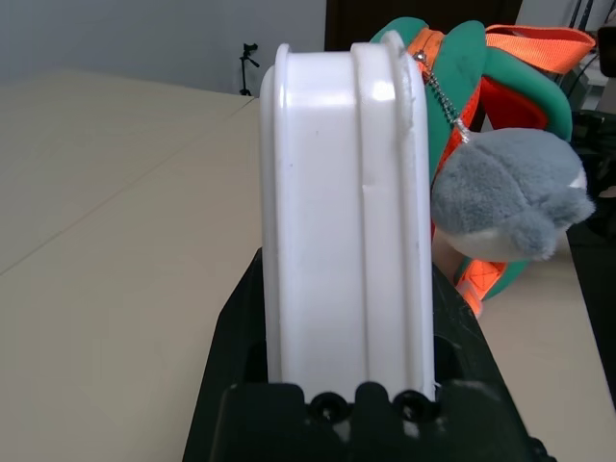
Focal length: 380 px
What's the range from the camera to the spot at (x=68, y=401)?
A. 28 cm B. 54 cm C. 206 cm D. 106 cm
Answer: A. 28 cm
Which is at a greater distance from the camera, the spot at (x=40, y=341) or the spot at (x=253, y=245)?
A. the spot at (x=40, y=341) B. the spot at (x=253, y=245)
Answer: B. the spot at (x=253, y=245)
How far is the spot at (x=373, y=372) from me, looking through this camera?
A. 5 cm B. 7 cm C. 3 cm
Answer: B. 7 cm
From this vantage point, how far off is the spot at (x=294, y=132)?
A. 2 cm B. 14 cm C. 4 cm D. 7 cm
Answer: D. 7 cm
